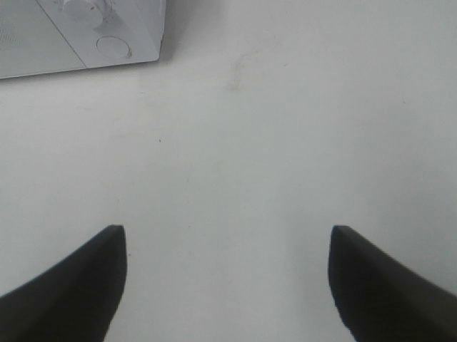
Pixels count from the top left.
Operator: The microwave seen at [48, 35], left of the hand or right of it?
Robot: left
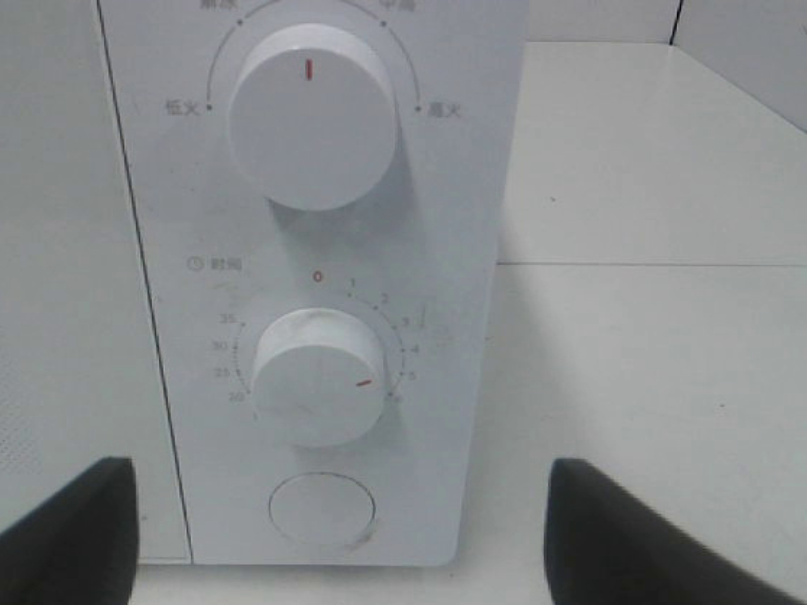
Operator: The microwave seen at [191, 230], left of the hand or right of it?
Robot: left
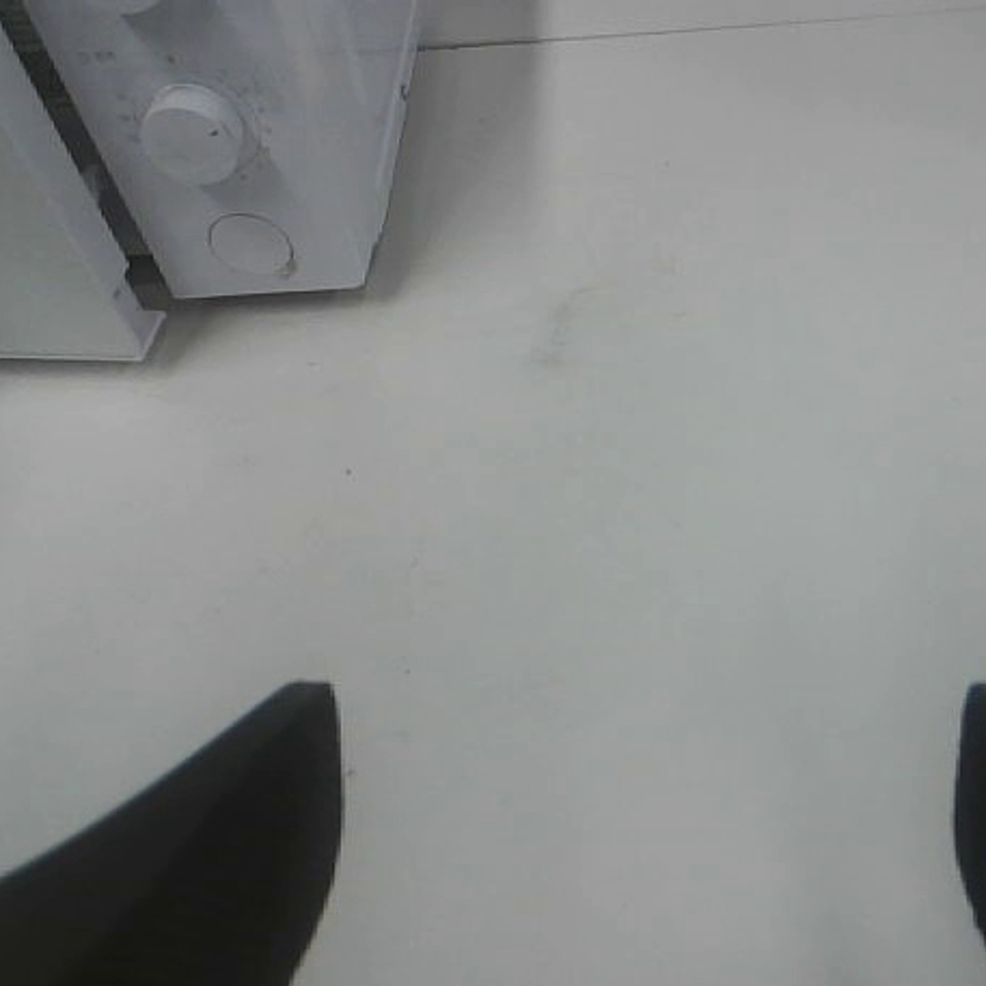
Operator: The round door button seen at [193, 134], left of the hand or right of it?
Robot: left
